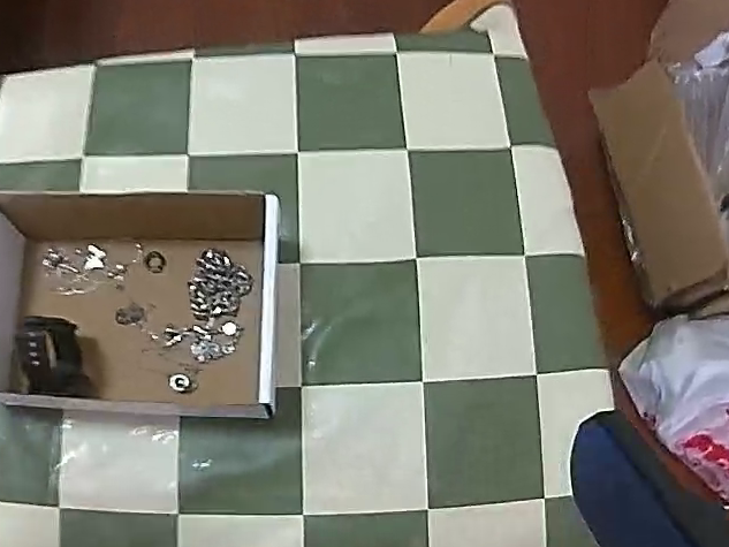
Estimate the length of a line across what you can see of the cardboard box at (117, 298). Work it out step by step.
Physical size ≈ 13.5 cm
Opposite edges: (115, 410), (119, 194)
Size in pixels = √((119 - 115)² + (410 - 194)²) = 216 px
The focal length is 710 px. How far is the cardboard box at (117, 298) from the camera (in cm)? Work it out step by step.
Distance = focal length × physical size / size in pixels = 710 × 13.5 / 216 = 44.4 cm
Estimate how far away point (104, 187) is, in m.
0.485
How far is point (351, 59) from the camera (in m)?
0.516
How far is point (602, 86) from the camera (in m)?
1.012
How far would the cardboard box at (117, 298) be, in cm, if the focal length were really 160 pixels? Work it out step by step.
Distance = focal length × physical size / size in pixels = 160 × 13.5 / 216 = 10.0 cm
